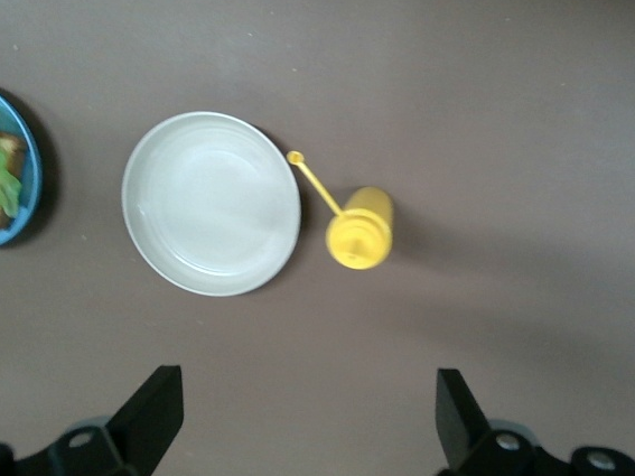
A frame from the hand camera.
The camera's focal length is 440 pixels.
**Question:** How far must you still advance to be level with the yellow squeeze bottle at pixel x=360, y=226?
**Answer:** 15.6cm.

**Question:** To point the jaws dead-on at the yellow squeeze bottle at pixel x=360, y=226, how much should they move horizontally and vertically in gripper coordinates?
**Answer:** 2.5cm to the right and 3.7cm up.

